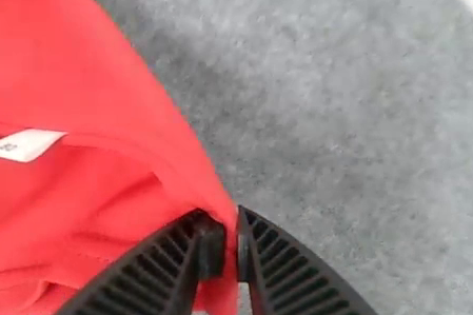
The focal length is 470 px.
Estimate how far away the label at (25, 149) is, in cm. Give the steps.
Actual size ≈ 1.1 cm
Opposite edges: (19, 131), (29, 161)
Size in the image = √((29 - 19)² + (161 - 131)²) = 32 px
Distance from the camera = focal length · actual size / size in the image = 470 · 1.1 / 32 = 16.2 cm
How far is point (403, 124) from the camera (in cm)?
30.1
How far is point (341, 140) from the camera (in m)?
0.28
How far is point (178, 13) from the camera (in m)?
0.26
